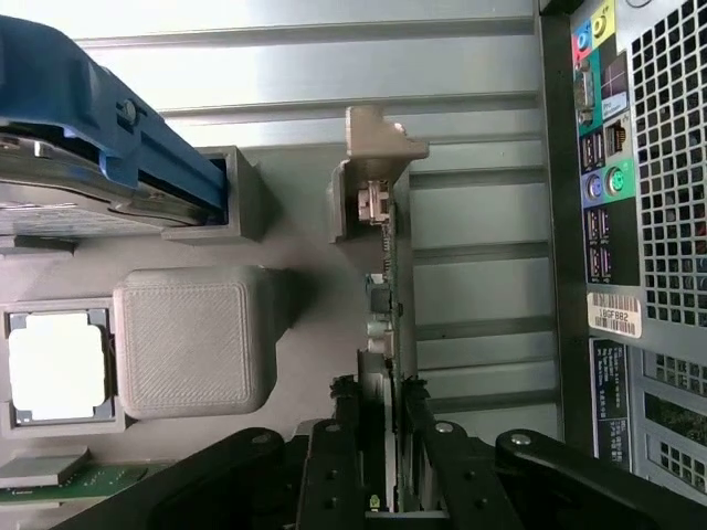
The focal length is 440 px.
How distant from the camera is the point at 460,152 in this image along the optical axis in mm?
229

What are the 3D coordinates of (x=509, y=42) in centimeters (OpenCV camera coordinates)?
(8.3, -12.1, 22.8)

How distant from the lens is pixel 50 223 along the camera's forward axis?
0.495 ft

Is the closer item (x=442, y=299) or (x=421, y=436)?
(x=421, y=436)

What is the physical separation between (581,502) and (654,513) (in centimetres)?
1.4

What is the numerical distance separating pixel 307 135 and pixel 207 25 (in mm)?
78

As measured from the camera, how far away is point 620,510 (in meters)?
0.079

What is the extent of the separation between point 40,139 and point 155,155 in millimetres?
35

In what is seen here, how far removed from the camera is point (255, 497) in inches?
3.75

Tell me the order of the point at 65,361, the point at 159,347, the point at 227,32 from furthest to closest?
the point at 227,32
the point at 65,361
the point at 159,347

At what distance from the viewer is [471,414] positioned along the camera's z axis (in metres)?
0.230

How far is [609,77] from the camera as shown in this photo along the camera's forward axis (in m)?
0.186

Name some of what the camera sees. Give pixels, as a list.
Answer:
- gpu (387, 277)

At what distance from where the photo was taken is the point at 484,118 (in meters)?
0.229

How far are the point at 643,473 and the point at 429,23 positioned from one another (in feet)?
0.822

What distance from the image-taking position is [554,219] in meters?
0.212

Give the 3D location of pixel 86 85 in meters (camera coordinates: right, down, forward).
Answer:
(-0.046, -0.032, 0.074)

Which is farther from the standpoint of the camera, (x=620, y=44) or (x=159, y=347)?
(x=620, y=44)
